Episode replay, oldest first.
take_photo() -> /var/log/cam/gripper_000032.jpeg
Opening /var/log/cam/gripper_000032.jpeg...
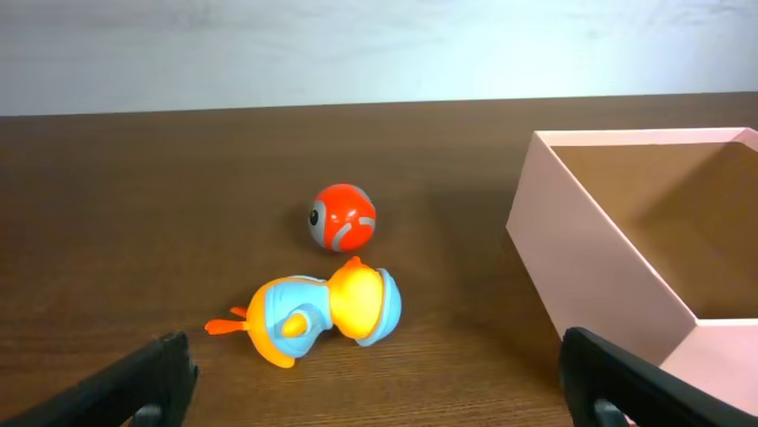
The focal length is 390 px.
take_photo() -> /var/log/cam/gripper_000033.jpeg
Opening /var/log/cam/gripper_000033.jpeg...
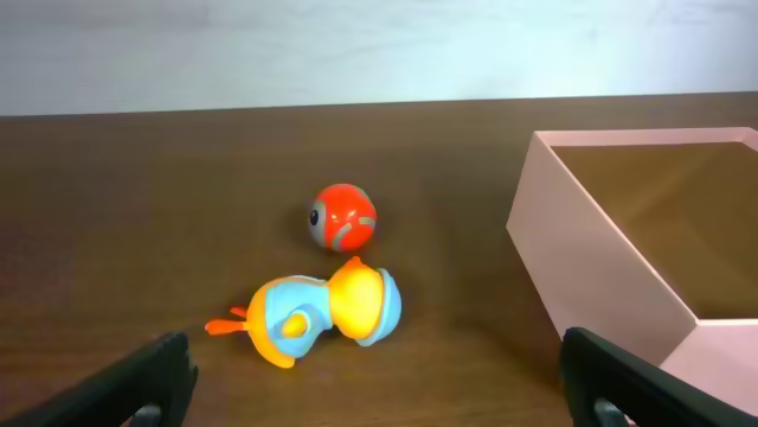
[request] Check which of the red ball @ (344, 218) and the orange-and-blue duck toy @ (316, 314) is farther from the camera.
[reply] the red ball
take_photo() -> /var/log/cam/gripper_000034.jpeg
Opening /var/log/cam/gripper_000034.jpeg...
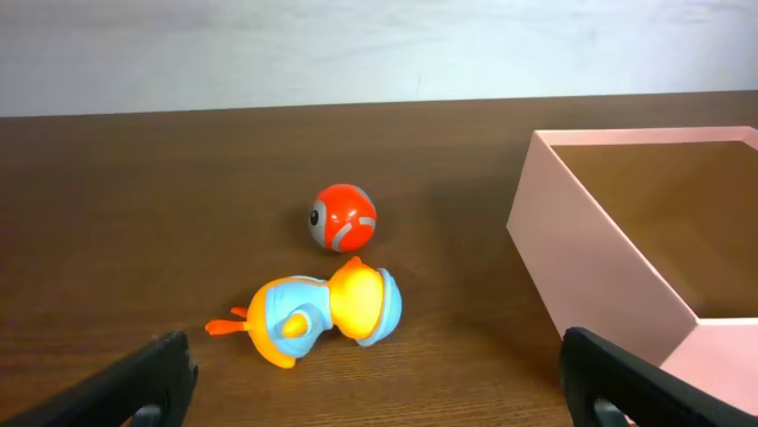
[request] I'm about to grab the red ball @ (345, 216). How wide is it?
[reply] 0.054 meters
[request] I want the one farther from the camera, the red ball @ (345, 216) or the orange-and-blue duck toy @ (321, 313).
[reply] the red ball
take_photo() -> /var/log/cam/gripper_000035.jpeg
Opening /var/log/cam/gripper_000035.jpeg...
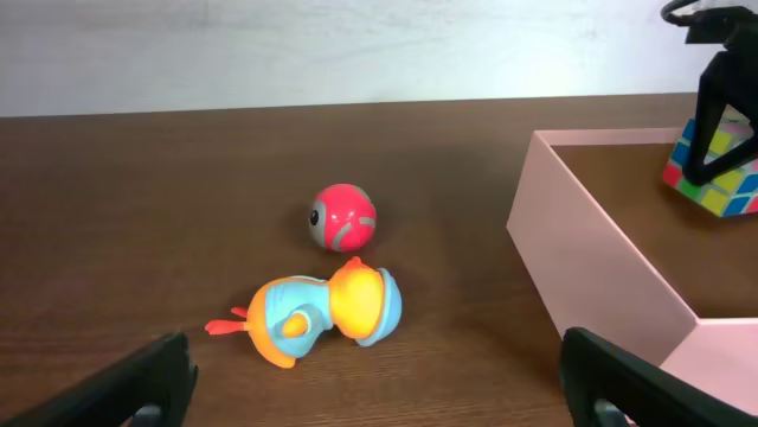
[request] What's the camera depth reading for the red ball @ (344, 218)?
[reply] 0.310 meters
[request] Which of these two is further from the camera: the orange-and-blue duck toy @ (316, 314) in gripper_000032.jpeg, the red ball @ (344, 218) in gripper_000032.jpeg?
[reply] the red ball
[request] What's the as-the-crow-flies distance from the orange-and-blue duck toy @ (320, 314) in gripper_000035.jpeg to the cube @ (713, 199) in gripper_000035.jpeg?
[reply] 0.305 meters
